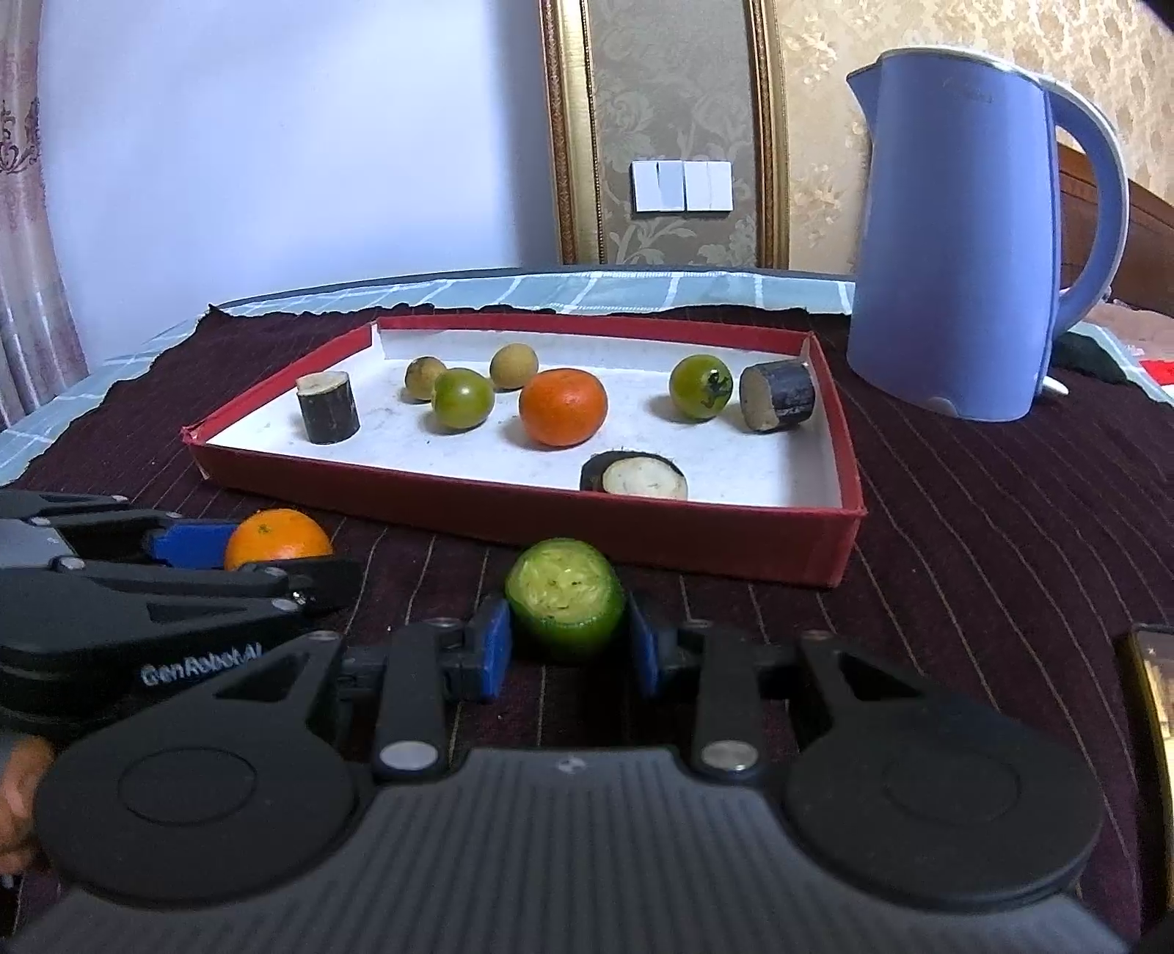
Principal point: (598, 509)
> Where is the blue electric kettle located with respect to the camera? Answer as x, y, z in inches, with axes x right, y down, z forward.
(9.0, -3.6, 9.9)
